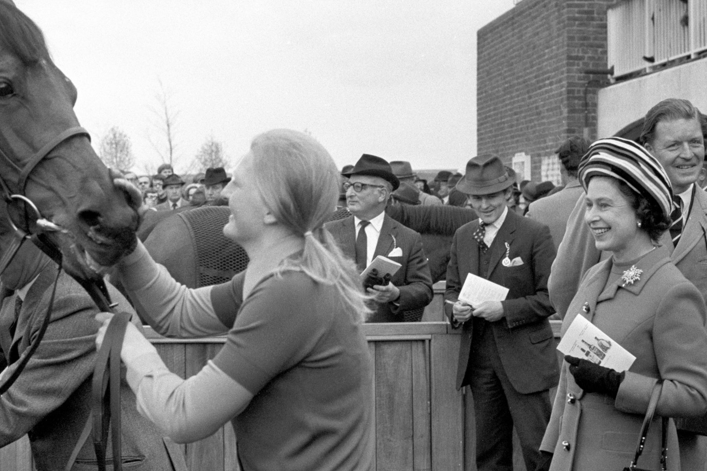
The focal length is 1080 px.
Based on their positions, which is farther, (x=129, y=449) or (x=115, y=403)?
(x=129, y=449)

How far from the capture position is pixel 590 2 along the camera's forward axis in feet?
56.1

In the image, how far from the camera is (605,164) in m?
3.93

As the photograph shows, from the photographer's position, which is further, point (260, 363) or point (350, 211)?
point (350, 211)

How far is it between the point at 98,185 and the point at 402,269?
4632 mm

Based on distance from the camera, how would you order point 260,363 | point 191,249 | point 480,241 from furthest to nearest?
point 480,241 → point 191,249 → point 260,363

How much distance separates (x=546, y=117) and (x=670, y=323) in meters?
14.3

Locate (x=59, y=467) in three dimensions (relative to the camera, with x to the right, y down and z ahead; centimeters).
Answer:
(-97, 76, 355)

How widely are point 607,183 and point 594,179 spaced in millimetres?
59

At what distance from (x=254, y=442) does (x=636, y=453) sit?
1.59m

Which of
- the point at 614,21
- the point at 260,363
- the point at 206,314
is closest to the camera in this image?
the point at 260,363

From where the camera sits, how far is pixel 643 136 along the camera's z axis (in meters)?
4.95

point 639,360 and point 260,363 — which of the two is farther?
point 639,360

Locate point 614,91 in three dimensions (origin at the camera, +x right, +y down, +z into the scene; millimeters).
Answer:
(4016, -2223, 16608)

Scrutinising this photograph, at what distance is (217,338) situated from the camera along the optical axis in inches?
262

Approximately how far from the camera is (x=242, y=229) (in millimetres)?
2891

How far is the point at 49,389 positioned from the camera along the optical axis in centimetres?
344

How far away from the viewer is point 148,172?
113ft

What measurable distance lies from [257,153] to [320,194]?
0.67 ft

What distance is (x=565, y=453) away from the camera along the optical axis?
388cm

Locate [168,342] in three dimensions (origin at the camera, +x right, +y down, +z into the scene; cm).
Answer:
(-114, 66, 662)

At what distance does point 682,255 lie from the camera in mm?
4684

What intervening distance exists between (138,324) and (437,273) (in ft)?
22.4
